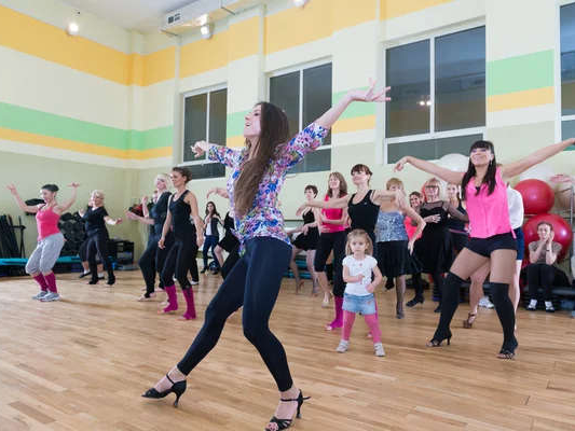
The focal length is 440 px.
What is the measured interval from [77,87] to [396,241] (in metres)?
8.40

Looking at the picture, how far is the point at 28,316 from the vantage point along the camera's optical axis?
162 inches

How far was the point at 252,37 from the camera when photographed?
8.85 metres

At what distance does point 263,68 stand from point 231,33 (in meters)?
1.18

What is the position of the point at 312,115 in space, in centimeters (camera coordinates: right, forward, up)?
(47, 844, 190)

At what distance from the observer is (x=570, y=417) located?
1.86 meters

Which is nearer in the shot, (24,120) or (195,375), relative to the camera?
(195,375)

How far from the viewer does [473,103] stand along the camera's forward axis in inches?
262

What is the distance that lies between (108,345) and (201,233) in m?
1.14

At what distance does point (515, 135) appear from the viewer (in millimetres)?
5892

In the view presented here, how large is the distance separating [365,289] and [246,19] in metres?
7.61

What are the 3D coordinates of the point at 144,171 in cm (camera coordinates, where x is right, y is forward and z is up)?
(-344, 1064, 105)

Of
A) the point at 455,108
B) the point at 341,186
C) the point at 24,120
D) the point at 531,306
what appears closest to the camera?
the point at 341,186

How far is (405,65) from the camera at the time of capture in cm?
732

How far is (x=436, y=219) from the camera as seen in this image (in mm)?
4530

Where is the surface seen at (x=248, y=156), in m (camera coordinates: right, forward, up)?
(-0.16, 1.86, 0.25)

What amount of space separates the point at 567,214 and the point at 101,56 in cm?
975

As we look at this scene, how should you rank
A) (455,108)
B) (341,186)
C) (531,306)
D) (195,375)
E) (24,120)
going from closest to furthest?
(195,375)
(341,186)
(531,306)
(455,108)
(24,120)

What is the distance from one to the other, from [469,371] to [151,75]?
10254mm

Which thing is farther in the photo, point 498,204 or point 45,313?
point 45,313

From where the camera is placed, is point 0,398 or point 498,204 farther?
point 498,204

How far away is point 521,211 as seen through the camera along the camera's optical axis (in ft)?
11.9

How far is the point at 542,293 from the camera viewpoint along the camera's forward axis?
4882mm
